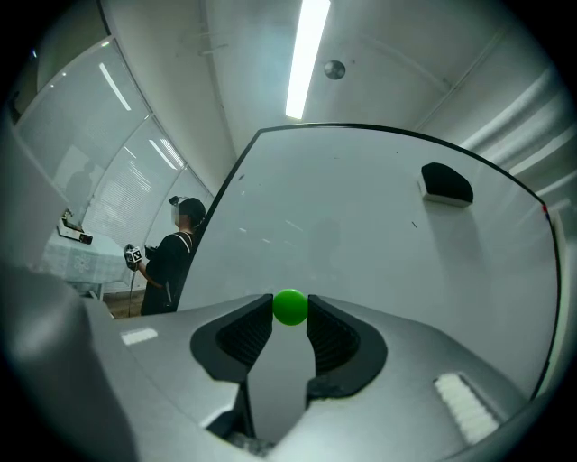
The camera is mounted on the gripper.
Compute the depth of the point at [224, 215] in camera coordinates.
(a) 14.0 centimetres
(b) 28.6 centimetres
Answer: b
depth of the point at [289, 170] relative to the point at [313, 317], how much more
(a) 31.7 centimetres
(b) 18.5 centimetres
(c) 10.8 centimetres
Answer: b
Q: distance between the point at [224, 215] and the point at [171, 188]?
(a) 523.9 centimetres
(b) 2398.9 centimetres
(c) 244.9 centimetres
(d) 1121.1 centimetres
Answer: c
